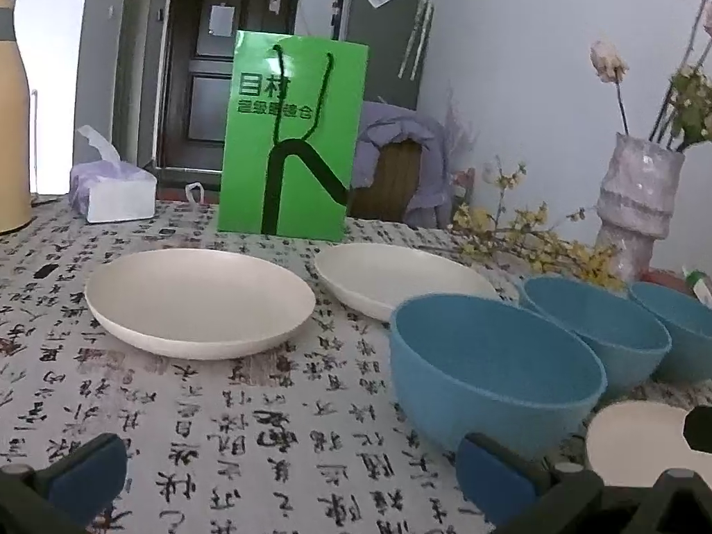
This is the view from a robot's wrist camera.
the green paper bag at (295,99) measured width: 17.6 centimeters
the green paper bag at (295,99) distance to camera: 65.6 centimeters
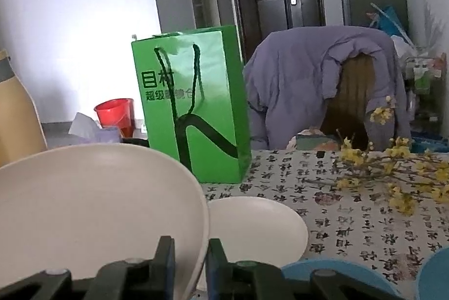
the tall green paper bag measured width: 19.5 centimeters
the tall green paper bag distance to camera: 62.6 centimeters
